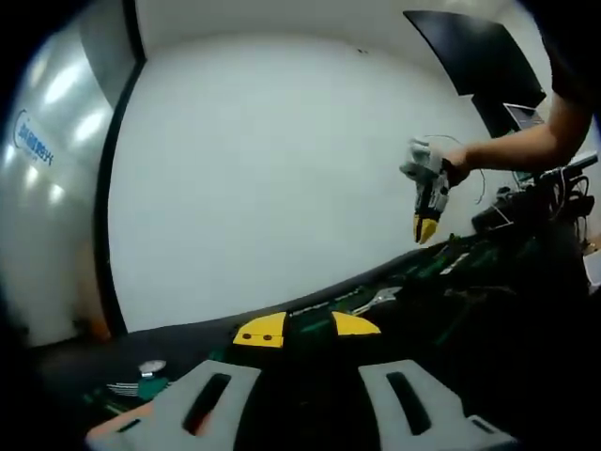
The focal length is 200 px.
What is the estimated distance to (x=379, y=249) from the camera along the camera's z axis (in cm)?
75.5

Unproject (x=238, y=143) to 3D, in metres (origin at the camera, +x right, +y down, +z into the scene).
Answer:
(-0.247, -0.314, 0.682)

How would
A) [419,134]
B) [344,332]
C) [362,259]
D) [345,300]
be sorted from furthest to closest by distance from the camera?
[419,134]
[362,259]
[345,300]
[344,332]

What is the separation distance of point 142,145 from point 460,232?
170.0cm

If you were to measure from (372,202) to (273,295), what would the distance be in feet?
1.725

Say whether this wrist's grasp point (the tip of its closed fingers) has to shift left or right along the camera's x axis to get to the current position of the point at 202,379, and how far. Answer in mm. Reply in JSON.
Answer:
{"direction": "left", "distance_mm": 33}

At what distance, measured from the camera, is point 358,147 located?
0.822 meters

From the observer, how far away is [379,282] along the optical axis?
1.180 ft

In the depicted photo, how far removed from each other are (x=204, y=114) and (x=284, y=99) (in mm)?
366

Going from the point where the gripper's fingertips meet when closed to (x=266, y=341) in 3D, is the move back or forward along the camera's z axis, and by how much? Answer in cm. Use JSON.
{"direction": "back", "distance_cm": 4.9}

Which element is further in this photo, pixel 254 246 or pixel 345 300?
pixel 254 246

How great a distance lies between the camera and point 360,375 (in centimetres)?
5.2

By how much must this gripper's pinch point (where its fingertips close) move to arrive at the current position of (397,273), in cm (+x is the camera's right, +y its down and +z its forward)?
(19.6, 4.8, 24.7)

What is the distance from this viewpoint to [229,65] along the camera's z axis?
75.3 cm

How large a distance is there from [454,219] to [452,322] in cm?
112.0

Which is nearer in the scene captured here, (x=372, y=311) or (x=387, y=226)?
(x=372, y=311)

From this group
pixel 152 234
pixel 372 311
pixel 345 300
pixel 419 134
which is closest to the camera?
pixel 372 311

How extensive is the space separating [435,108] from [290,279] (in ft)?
5.410

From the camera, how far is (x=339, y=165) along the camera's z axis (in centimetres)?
77.5

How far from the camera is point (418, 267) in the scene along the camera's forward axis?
36.0 centimetres

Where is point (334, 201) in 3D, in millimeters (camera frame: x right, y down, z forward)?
(114, -92, 737)

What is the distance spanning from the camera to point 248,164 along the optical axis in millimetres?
676

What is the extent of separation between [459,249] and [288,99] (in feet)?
2.901

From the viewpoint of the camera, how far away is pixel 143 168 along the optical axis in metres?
0.556

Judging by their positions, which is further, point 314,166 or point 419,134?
point 419,134

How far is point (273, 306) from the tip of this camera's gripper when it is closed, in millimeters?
500

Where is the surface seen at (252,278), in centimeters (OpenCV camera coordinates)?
(-16.6, 16.7, 60.7)
